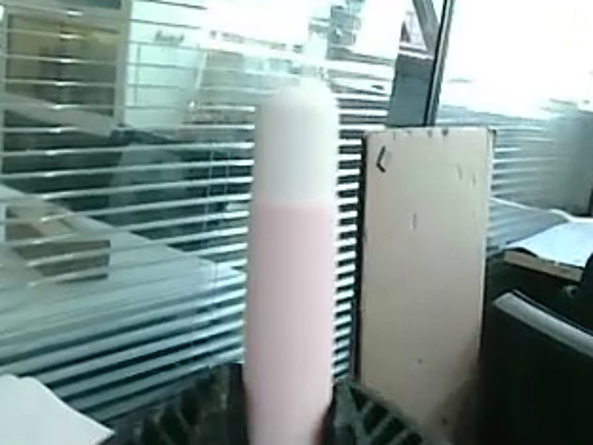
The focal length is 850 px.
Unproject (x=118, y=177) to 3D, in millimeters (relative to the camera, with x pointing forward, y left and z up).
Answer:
(1022, 210, 53)

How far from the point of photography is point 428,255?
147.0 cm

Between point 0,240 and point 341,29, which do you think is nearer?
point 0,240

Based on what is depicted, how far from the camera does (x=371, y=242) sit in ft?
4.355

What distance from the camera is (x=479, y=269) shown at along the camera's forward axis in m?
1.631

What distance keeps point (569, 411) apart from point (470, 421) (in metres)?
1.049

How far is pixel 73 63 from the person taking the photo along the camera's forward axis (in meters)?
0.930

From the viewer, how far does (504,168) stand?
69.88 inches

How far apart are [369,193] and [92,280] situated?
461mm

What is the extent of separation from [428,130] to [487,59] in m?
0.289

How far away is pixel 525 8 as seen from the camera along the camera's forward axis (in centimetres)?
168.1

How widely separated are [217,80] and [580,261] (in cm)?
105.2

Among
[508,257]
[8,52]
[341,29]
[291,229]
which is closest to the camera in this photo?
[291,229]

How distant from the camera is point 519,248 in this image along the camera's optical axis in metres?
1.891

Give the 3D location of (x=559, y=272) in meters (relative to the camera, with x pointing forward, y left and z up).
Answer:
(1.810, -0.561, -0.107)

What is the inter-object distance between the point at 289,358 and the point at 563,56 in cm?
188.9

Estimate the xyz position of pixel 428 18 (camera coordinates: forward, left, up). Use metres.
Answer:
(1.426, -0.219, 0.337)

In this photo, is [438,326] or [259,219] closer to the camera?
[259,219]

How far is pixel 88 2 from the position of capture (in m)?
0.927

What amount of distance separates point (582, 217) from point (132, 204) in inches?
60.20

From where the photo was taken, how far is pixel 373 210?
1314mm

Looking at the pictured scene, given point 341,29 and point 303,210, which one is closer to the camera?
point 303,210

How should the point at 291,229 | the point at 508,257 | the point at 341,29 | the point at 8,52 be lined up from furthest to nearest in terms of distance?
the point at 508,257, the point at 341,29, the point at 8,52, the point at 291,229
